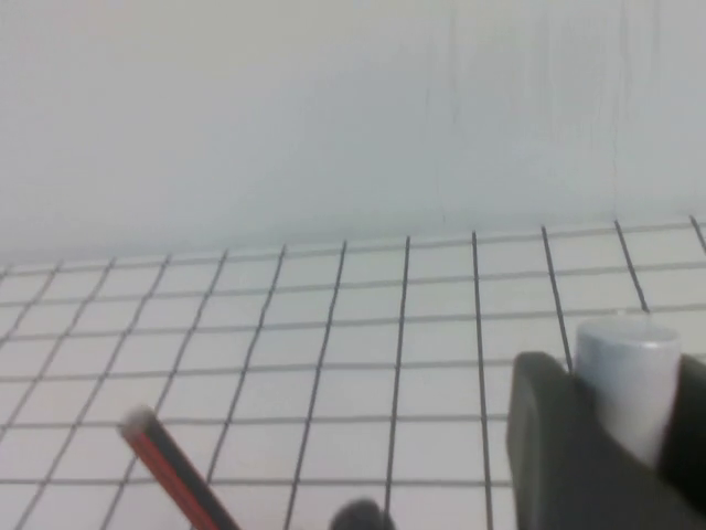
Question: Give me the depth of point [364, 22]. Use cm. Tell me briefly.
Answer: Point [364, 22] sits about 43 cm away.

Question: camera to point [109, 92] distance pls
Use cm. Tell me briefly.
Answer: It's 49 cm away.

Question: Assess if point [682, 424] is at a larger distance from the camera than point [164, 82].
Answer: no

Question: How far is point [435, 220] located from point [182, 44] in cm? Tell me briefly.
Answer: About 22 cm apart.

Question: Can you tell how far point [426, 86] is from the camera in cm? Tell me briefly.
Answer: Depth: 45 cm.

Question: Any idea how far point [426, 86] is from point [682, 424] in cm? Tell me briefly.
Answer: ~37 cm

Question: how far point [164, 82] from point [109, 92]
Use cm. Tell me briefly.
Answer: Roughly 4 cm in a straight line.

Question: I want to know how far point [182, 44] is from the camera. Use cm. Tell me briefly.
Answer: Looks like 46 cm.

